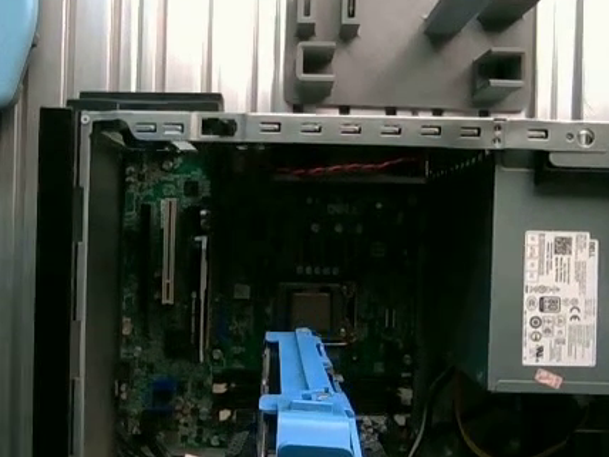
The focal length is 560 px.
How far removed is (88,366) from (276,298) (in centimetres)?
17.4

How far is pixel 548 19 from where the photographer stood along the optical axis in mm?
492

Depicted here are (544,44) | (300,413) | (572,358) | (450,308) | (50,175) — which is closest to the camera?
(300,413)

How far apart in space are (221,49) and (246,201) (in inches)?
5.26

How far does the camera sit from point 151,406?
453 mm

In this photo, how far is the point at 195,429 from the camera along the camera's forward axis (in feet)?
1.501

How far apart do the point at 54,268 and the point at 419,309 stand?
0.291 m

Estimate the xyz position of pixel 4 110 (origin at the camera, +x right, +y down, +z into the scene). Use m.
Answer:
(-0.258, -0.102, 0.469)

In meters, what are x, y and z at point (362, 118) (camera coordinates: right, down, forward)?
(0.031, -0.060, 0.311)

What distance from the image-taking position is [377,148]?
0.320 meters

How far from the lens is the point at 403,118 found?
0.312 meters

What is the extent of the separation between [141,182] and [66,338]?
0.603ft

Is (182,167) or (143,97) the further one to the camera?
(182,167)

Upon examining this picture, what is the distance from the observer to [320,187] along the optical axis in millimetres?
466

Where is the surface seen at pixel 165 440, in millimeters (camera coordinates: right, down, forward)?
(-114, 174, 454)

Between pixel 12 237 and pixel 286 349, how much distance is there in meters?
0.346

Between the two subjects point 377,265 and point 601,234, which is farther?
point 377,265

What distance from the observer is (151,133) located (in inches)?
12.01

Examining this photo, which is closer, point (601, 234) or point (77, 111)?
point (77, 111)

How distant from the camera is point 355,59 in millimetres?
477

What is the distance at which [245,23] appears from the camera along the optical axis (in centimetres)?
47.9

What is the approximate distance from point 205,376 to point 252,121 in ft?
0.791

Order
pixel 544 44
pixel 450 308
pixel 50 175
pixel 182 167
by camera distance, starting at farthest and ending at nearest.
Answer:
pixel 544 44 → pixel 182 167 → pixel 450 308 → pixel 50 175
